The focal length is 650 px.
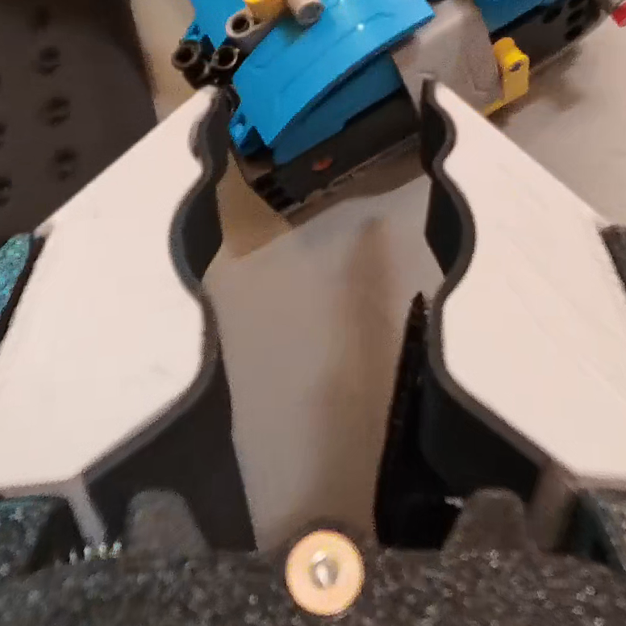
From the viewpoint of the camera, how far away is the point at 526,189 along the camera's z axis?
9.8cm

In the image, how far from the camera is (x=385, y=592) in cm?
5.7

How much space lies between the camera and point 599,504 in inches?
2.57

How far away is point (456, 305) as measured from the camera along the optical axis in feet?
0.27

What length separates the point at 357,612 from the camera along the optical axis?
5.7 cm

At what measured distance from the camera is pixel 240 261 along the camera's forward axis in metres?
0.20

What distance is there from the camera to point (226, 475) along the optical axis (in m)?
0.18
